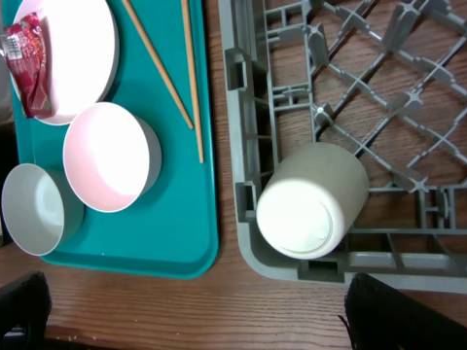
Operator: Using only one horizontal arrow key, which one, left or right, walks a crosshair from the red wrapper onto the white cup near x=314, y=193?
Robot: right
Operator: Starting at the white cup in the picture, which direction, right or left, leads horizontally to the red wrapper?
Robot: left
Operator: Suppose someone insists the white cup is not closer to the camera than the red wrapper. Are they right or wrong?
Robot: wrong
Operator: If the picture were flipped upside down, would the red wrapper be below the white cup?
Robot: yes
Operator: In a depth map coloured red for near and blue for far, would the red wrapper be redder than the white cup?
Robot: no
